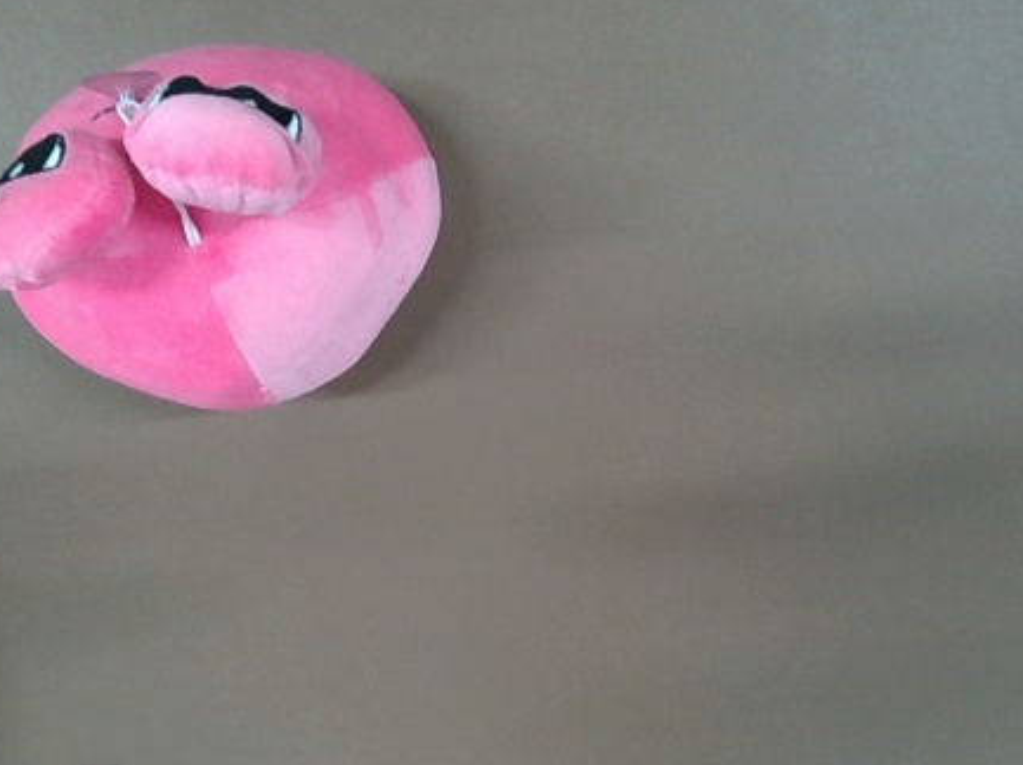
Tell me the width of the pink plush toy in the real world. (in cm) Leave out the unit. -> 14.9
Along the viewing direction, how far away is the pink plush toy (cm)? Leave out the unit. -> 32.6
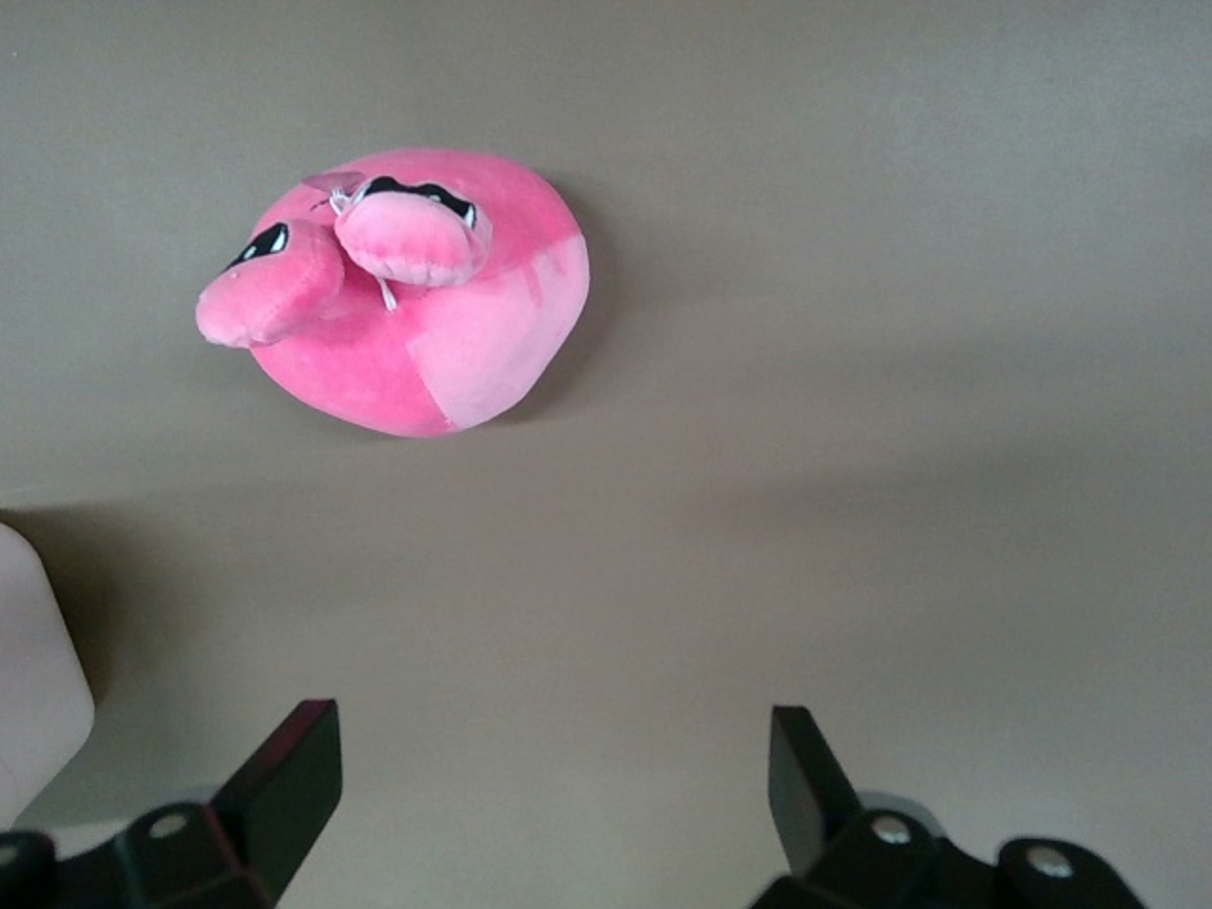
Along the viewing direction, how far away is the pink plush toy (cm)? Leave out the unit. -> 32.3
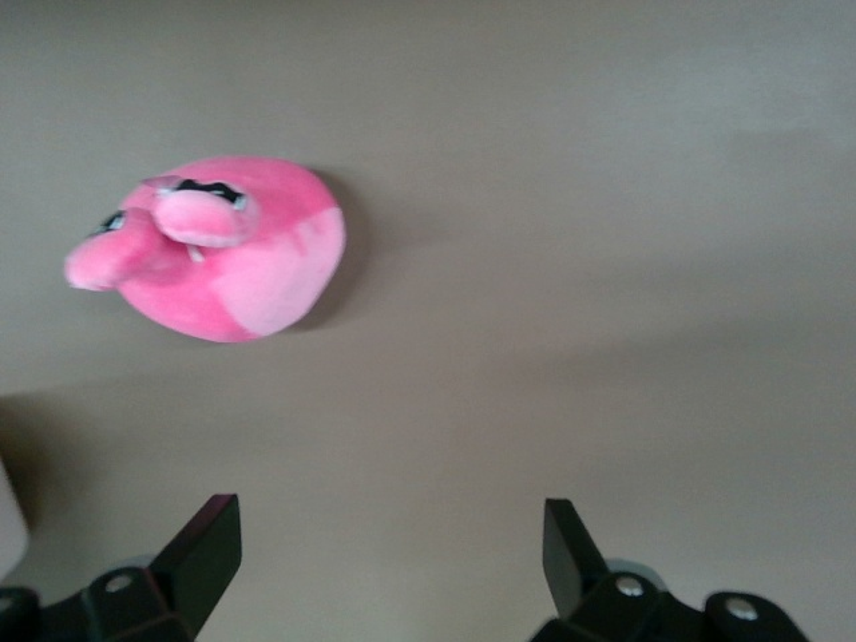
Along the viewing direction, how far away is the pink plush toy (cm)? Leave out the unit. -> 31.3
